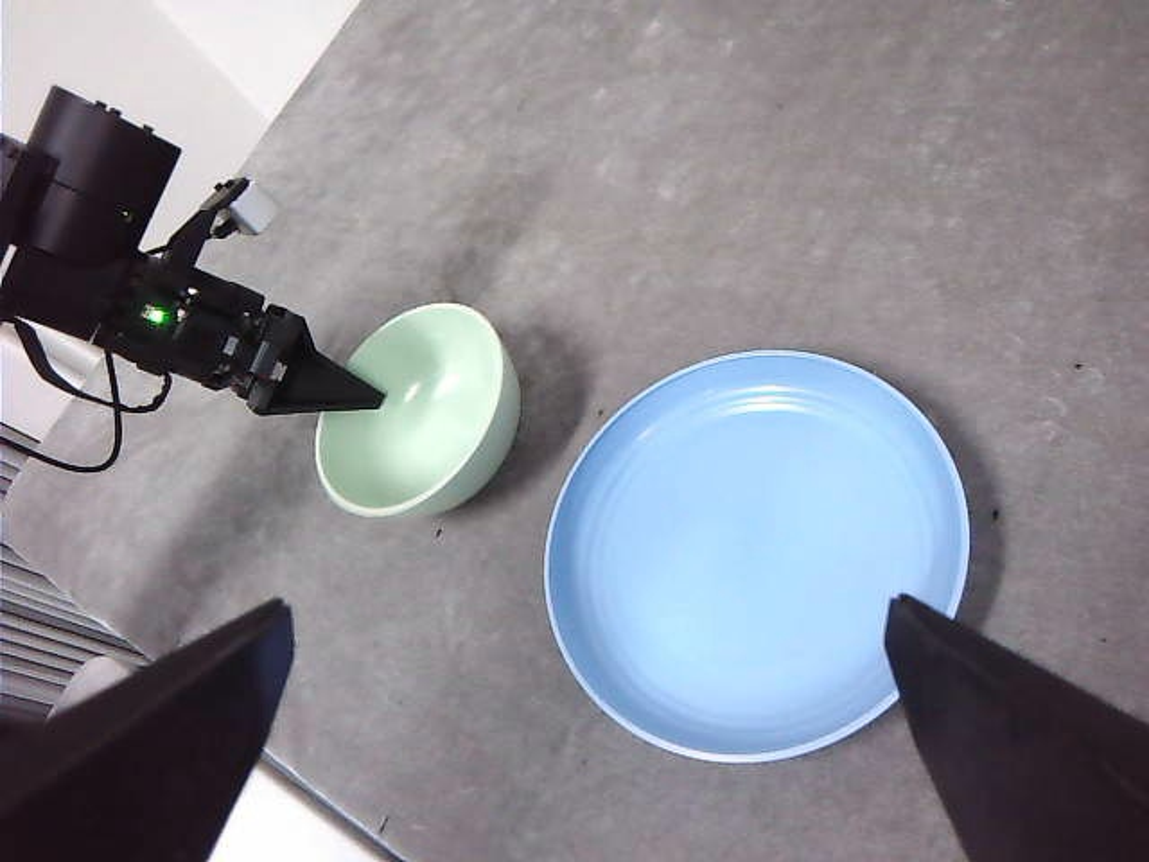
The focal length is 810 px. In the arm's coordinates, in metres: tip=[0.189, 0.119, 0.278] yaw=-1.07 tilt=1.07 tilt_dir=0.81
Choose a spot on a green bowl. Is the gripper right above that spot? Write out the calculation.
Green bowl: at (413, 457)
Spot straight below the gripper: (906, 855)
Gap right in the image ≈ -0.244 m
Gap up in the image ≈ 0.231 m
Image right, in the arm's axes = (cos(yaw), sin(yaw)) = (cos(-1.07), sin(-1.07)) = (0.480, -0.877)
Image up, in the arm's axes = (-sin(yaw), cos(yaw)) = (0.877, 0.480)
Move = gap right · image right + gap up · image up = -0.244 · (0.480, -0.877) + 0.231 · (0.877, 0.480) = (0.085, 0.325) m
Goal = tip + move = (0.189, 0.119) + (0.085, 0.325) = (0.274, 0.444) m
Distance to move = √(0.085² + 0.325²) = 0.336 m
Lined up (within 0.02 m)? 0.336 ≥ 0.02, so no
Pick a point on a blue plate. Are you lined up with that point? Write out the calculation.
Blue plate: at (744, 519)
Spot straight below the gripper: (906, 855)
Gap right in the image ≈ -0.043 m
Gap up in the image ≈ 0.148 m
Image right, in the arm's axes = (cos(yaw), sin(yaw)) = (cos(-1.07), sin(-1.07)) = (0.480, -0.877)
Image up, in the arm's axes = (-sin(yaw), cos(yaw)) = (0.877, 0.480)
Move = gap right · image right + gap up · image up = -0.043 · (0.480, -0.877) + 0.148 · (0.877, 0.480) = (0.109, 0.109) m
Goal = tip + move = (0.189, 0.119) + (0.109, 0.109) = (0.298, 0.228) m
Distance to move = √(0.109² + 0.109²) = 0.154 m
Lined up (within 0.02 m)? 0.154 ≥ 0.02, so no
